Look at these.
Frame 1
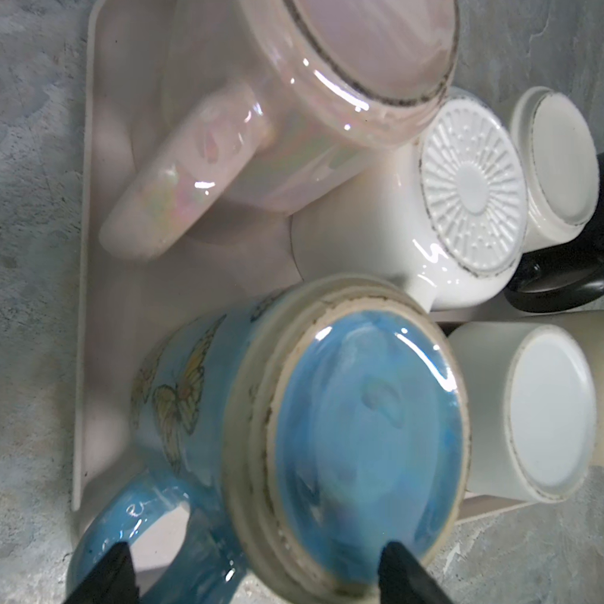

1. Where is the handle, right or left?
Left
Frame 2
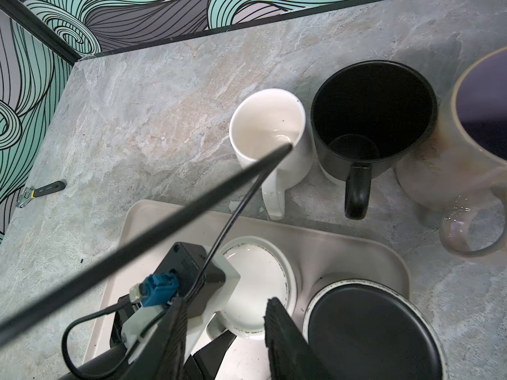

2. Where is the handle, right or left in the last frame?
Right
